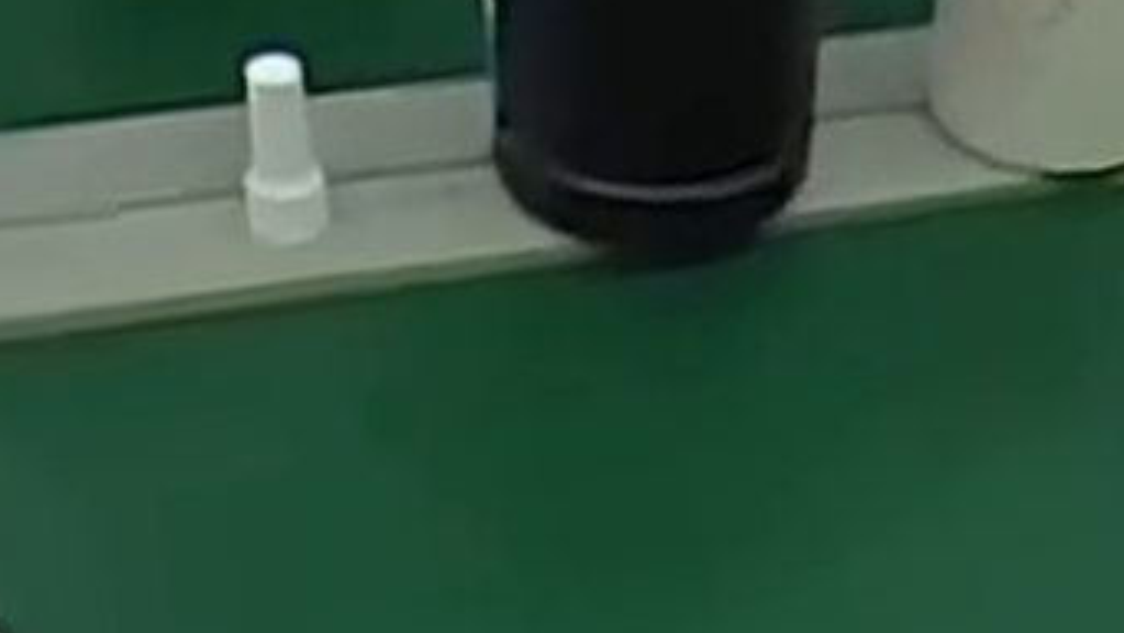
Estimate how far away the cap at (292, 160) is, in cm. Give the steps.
Edges: (265, 51), (294, 245)
Real size: about 5.1 cm
Size in the image = sqrt((294 - 265)^2 + (245 - 51)^2) = 196 px
Focal length: about 2630 px
Depth = focal length * real size / size in the image = 2630 * 5.1 / 196 = 68.4 cm
